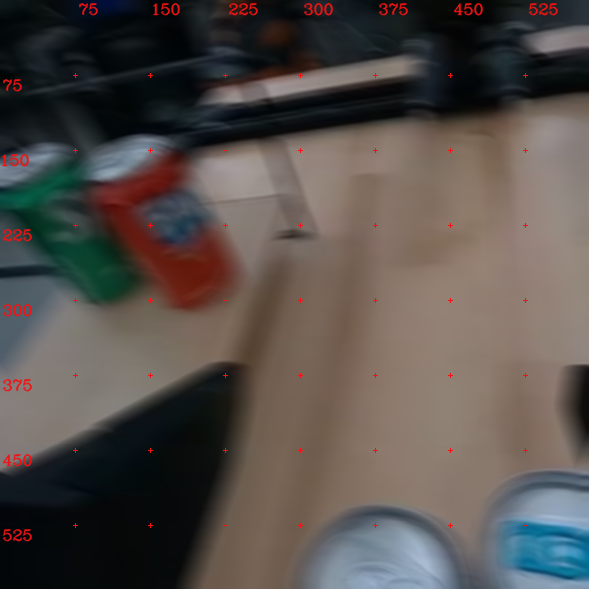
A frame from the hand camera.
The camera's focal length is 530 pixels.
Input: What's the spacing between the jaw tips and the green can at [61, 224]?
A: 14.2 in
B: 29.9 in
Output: A
